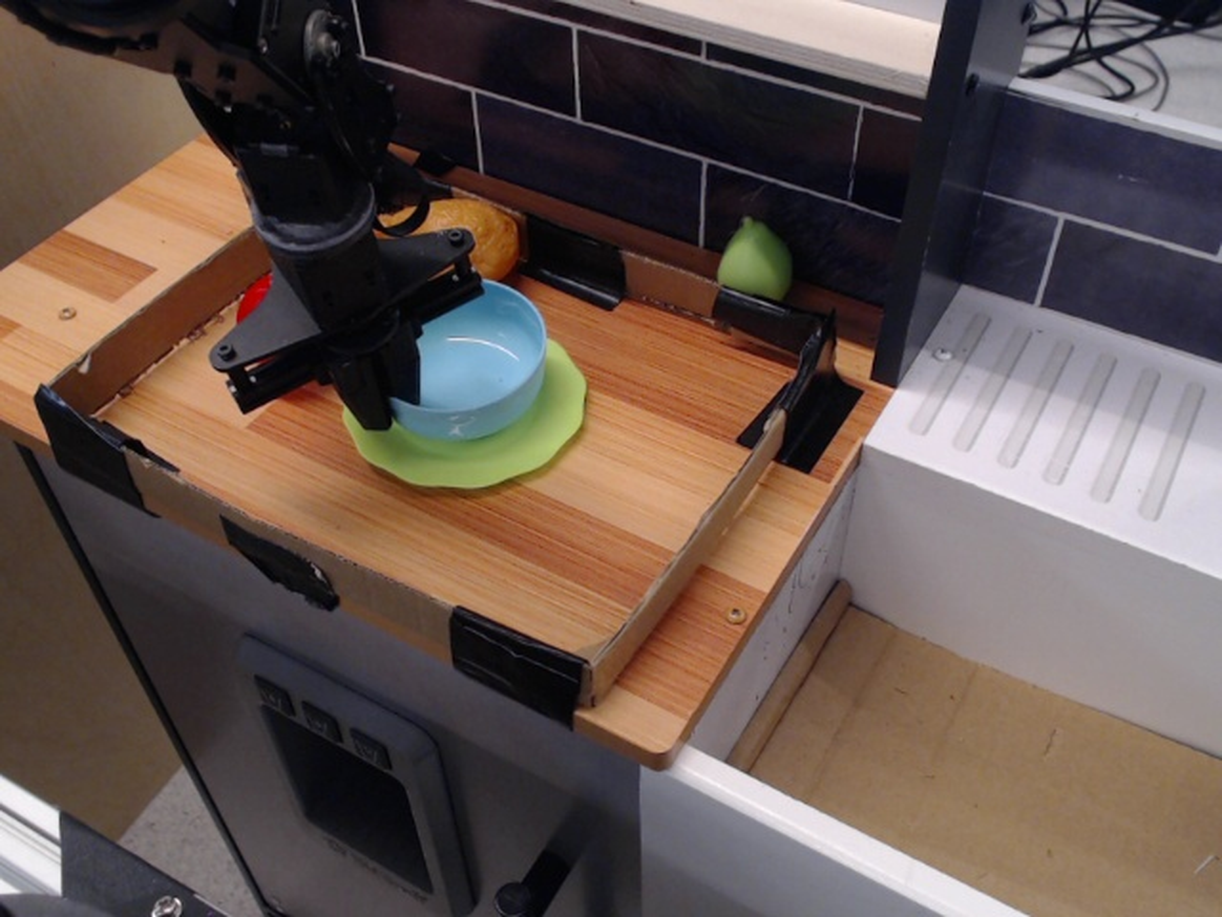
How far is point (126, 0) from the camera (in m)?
0.24
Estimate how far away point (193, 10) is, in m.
0.27
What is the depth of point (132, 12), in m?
0.24
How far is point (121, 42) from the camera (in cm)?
28.6
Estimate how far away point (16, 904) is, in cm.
25.4
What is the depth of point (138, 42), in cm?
27.8
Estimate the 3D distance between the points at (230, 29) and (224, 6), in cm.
0.7
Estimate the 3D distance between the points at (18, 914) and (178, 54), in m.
0.20
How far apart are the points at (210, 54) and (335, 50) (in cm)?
4.8
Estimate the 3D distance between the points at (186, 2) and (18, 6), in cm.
4.5
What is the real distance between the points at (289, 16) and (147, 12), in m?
0.06
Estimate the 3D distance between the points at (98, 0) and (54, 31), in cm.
4.7
